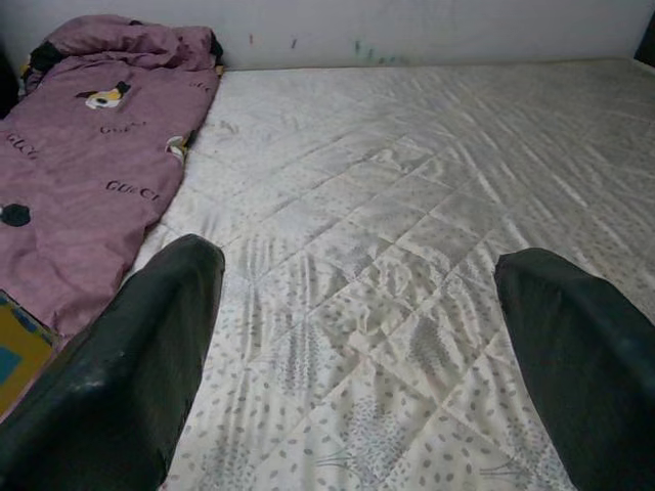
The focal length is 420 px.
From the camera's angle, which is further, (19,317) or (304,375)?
(304,375)

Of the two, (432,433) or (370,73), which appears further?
(370,73)

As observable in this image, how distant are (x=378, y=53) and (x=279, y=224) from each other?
0.798 metres

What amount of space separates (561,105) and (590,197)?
1.343 feet

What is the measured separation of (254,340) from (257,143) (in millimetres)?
496

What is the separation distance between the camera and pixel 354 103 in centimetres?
102.7

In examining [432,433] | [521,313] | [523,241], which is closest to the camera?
[521,313]

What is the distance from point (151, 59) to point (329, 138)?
0.568 metres

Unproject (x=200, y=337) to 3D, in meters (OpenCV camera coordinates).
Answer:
(-0.026, 0.019, 0.085)

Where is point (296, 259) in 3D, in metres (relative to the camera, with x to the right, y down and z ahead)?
(-0.045, 0.024, 0.607)

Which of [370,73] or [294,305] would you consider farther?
[370,73]

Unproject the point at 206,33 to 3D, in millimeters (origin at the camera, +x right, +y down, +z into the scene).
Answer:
(-314, -542, 1080)

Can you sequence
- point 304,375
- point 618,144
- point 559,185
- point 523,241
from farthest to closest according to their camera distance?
point 618,144
point 559,185
point 523,241
point 304,375

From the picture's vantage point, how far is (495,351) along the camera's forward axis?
487mm

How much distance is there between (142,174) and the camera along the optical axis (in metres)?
0.734

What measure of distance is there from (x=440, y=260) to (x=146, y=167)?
53.3 cm

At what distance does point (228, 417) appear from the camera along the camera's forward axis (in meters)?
0.431

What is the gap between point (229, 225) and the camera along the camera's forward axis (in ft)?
2.195

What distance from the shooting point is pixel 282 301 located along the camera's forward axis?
1.798ft

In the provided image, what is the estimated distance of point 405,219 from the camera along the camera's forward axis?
0.676m

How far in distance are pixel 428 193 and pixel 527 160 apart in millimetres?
246

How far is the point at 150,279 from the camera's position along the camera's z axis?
7.2 cm

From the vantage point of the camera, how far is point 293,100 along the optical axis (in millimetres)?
1039
